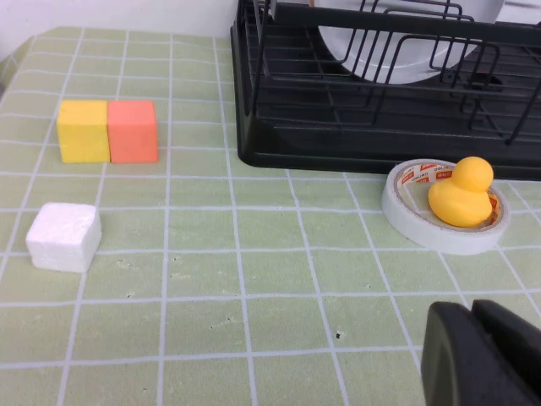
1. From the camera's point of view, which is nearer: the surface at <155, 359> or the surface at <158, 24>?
surface at <155, 359>
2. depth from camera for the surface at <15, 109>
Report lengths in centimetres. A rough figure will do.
48
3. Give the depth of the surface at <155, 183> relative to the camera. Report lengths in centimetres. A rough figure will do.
42
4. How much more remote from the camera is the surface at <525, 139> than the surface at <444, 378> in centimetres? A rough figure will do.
38
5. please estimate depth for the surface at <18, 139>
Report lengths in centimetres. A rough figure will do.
45
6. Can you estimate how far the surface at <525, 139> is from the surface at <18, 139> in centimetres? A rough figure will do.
45
